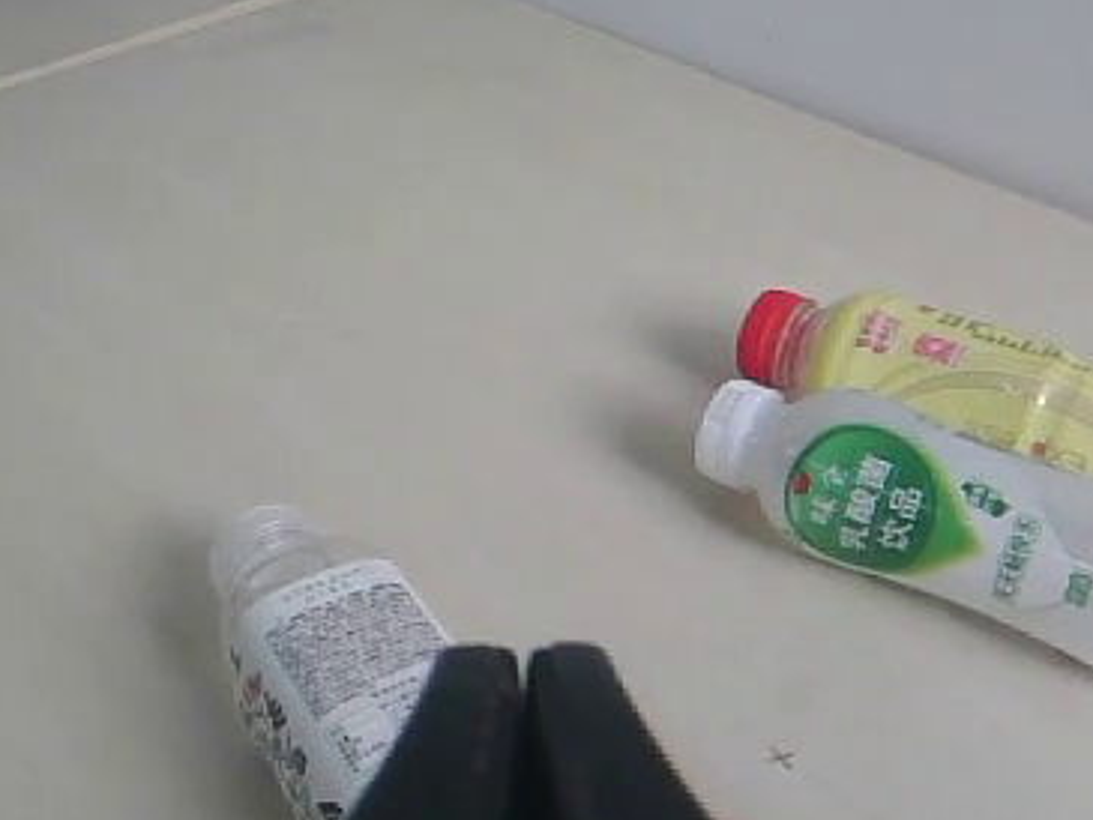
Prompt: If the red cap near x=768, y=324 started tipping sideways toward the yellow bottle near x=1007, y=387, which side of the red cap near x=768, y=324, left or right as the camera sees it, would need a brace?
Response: Right.

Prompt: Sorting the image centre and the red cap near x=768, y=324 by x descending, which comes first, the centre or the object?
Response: The object.

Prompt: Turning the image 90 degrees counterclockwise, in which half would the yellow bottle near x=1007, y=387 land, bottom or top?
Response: Top.

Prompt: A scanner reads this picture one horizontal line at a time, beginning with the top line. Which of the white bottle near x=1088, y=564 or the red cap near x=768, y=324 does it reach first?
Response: The red cap.

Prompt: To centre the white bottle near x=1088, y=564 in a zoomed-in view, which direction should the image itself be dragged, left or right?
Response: Left.

